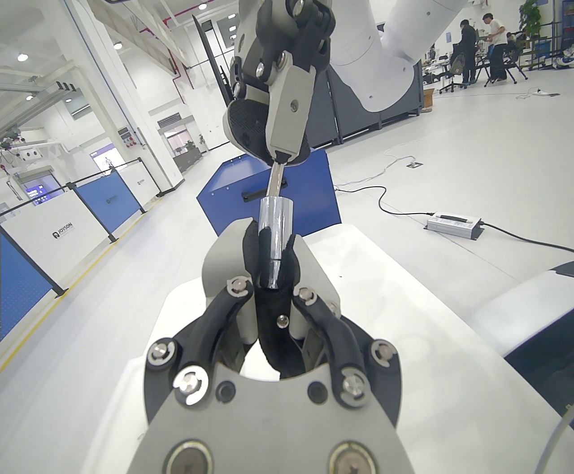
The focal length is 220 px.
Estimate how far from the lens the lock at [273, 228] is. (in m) 0.12
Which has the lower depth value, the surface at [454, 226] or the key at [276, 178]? key at [276, 178]
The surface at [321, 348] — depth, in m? 0.08
